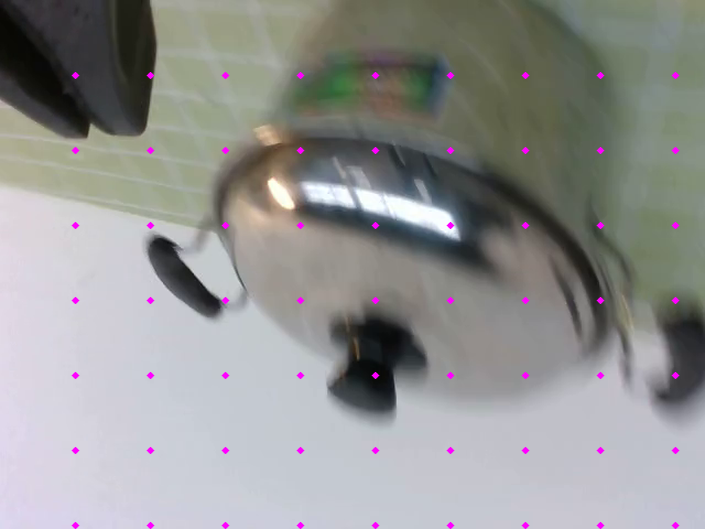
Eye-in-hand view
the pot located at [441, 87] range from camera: 0.304 m
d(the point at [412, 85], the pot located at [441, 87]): 0.013 m
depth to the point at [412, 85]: 0.305 m
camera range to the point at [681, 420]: 0.553 m
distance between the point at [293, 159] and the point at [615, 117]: 0.201 m
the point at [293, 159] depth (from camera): 0.297 m
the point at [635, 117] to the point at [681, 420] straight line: 0.296 m
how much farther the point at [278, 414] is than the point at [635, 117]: 0.198 m
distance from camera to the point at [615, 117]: 0.385 m
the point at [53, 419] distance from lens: 0.592 m
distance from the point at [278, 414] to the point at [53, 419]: 0.200 m
